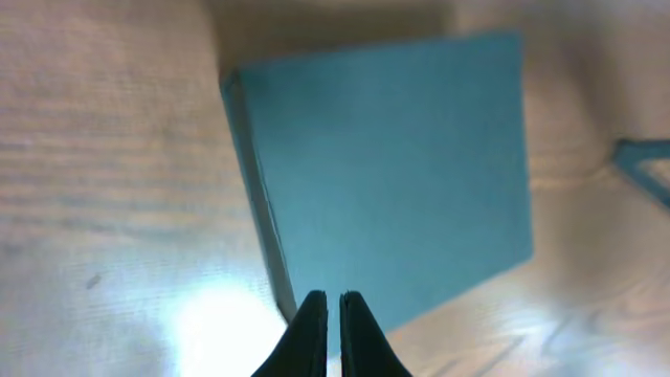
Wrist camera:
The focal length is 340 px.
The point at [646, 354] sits 578 mm from the camera.
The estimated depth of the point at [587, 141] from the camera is 444 mm.
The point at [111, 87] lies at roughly 218 mm from the camera.
